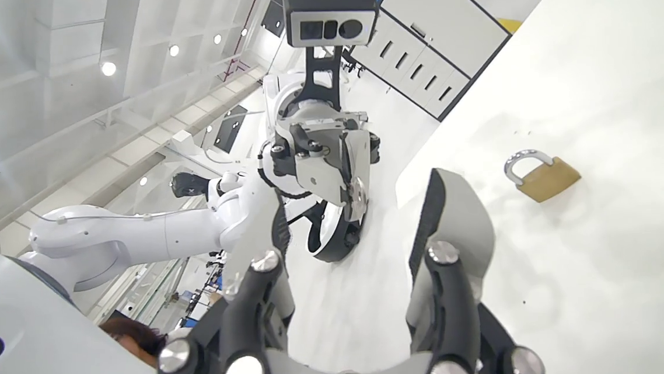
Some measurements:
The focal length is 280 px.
<question>Ignore everything else; how wide is the brass padlock?</question>
<answer>42 millimetres</answer>
<question>Who is nearer to the camera, the thin silver key or the brass padlock?</question>
<answer>the thin silver key</answer>
